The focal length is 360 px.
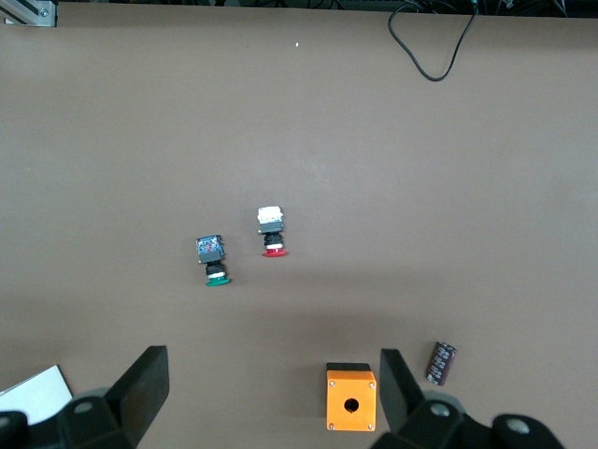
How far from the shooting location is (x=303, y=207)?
589 mm

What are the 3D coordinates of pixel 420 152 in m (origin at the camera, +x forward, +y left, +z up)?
(0.580, -0.191, 0.119)

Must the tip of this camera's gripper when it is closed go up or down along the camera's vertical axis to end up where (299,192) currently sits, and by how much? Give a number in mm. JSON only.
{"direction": "up", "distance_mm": 114}

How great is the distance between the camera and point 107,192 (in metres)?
0.60

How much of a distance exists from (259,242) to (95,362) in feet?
1.13

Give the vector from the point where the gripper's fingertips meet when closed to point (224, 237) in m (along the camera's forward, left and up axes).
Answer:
(0.430, 0.115, 0.041)

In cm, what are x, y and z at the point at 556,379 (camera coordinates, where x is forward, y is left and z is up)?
(58.7, -41.8, -25.1)

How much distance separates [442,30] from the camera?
573 millimetres

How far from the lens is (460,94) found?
576mm

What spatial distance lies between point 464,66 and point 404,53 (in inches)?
3.91

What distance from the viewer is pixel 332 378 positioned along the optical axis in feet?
1.78

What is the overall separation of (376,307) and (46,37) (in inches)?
27.52

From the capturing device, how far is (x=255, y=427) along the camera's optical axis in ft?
1.98

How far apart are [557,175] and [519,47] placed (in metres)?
0.21

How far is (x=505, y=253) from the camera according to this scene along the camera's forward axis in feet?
1.91

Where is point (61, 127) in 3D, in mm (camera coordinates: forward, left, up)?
(594, 398, 163)

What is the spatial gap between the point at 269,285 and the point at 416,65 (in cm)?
42.7

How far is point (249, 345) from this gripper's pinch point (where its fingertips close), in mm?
462

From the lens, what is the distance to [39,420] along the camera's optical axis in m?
0.54

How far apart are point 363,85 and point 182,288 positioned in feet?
1.45

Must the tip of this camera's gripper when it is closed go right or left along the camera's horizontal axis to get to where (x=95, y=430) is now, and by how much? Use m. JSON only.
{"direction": "left", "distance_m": 0.045}

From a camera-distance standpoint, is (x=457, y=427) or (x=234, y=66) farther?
(x=234, y=66)

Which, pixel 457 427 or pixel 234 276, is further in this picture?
pixel 234 276

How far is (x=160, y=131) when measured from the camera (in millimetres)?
590

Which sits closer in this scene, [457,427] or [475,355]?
[457,427]
